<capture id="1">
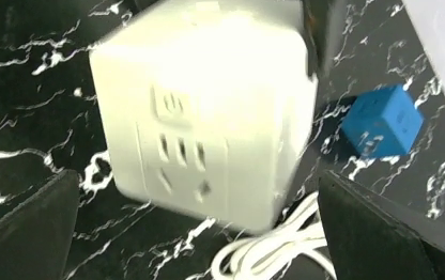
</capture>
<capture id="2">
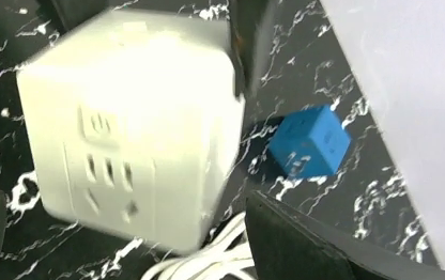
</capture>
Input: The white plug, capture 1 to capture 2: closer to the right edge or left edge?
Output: Left edge
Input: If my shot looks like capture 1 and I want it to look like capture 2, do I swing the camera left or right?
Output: Right
